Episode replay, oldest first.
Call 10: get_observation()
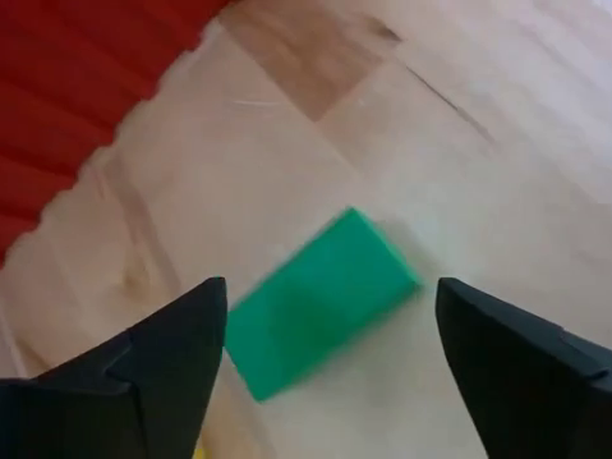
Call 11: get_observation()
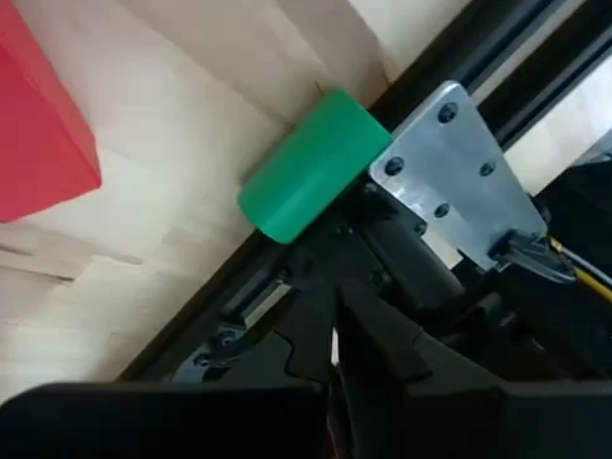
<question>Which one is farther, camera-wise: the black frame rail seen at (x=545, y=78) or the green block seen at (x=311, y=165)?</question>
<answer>black frame rail</answer>
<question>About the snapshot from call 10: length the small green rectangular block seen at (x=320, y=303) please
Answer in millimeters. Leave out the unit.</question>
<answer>62</answer>
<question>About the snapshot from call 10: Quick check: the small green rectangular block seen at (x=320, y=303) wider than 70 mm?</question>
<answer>no</answer>
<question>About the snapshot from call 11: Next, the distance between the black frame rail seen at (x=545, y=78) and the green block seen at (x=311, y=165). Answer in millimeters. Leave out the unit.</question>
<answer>131</answer>
